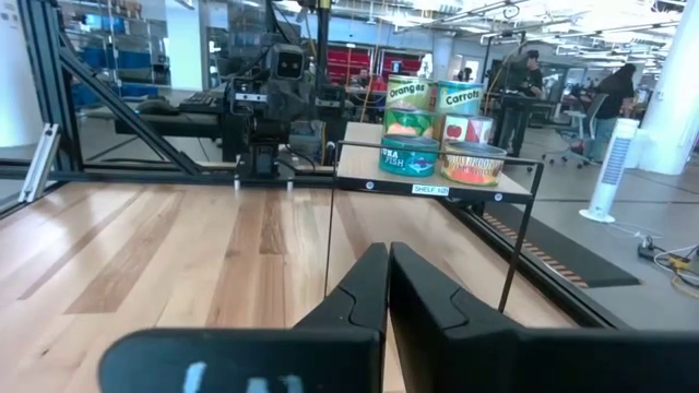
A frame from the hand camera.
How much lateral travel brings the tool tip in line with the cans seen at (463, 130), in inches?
4.8 inches right
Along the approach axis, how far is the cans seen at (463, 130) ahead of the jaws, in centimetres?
Approximately 34.3 centimetres
